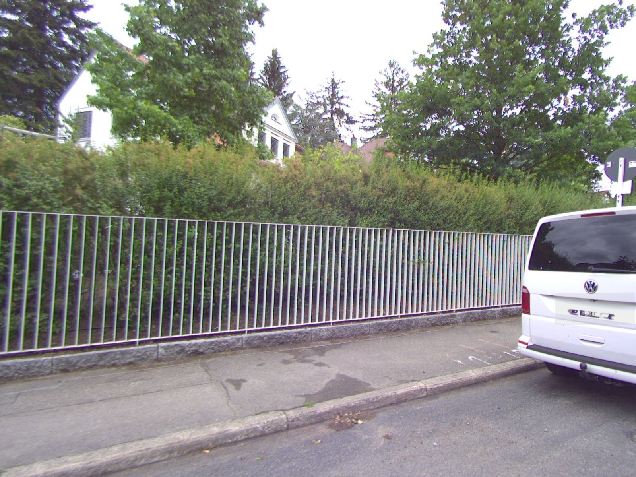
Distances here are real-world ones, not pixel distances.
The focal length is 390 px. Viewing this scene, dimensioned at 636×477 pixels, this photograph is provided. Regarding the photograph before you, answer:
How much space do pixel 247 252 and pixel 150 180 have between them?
154 centimetres

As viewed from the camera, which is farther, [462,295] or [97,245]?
[462,295]

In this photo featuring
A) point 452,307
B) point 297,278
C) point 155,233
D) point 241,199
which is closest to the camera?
point 155,233

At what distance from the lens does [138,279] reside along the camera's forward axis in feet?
17.2

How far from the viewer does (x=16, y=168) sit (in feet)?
14.3

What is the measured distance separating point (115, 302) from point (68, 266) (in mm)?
710

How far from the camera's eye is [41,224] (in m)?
4.59

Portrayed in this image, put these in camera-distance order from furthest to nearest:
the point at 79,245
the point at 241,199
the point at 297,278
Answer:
the point at 297,278 > the point at 241,199 > the point at 79,245

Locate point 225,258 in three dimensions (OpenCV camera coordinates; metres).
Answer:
(-1.28, 0.27, 5.60)

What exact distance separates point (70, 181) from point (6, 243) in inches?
34.8

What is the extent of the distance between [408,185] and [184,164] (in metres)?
3.75

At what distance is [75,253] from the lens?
4674mm

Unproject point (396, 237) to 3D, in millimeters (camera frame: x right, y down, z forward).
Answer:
(1398, -12, 6886)

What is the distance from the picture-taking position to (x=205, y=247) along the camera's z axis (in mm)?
5313

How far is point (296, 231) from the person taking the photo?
5831 millimetres

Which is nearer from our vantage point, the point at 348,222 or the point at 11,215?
the point at 11,215

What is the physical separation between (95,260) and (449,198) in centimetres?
586

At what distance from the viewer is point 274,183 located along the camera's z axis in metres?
5.96

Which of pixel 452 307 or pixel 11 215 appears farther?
pixel 452 307

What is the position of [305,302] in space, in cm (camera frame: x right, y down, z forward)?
(-20, 98, 631)

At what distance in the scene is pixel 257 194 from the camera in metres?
5.69

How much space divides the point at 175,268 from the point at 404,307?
375cm

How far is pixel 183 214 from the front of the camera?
5524 mm
